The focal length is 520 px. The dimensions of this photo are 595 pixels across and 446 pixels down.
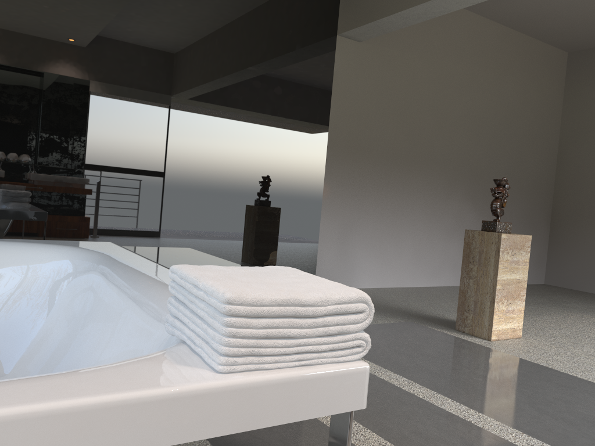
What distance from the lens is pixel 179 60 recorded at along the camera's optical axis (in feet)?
12.7

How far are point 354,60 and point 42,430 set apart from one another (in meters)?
4.55

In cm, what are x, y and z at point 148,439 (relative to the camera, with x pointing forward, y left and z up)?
(72, 21, -31)

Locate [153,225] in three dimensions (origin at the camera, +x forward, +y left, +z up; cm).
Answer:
(386, 108, -5)

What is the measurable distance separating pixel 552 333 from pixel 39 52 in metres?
4.03

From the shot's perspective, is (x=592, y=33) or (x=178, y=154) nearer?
(x=178, y=154)

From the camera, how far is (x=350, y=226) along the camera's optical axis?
4891 mm

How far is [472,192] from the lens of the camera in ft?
19.0

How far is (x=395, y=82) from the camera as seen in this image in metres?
5.06

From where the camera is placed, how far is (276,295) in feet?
2.79

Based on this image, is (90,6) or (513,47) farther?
(513,47)

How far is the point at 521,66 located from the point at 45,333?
594cm

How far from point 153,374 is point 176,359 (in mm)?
82

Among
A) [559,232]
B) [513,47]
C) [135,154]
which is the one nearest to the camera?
[135,154]

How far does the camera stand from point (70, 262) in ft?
7.03

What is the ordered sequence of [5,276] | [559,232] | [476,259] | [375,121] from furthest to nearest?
[559,232]
[375,121]
[476,259]
[5,276]

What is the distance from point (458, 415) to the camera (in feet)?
6.67

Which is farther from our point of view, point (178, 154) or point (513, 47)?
point (513, 47)

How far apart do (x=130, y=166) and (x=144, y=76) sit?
0.67m

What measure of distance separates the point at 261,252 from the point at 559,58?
4.81 meters

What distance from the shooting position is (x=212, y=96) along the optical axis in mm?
4043

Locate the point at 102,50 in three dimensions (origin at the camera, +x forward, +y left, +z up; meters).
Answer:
(3.58, 1.35, 1.16)

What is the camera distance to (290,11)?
437 cm
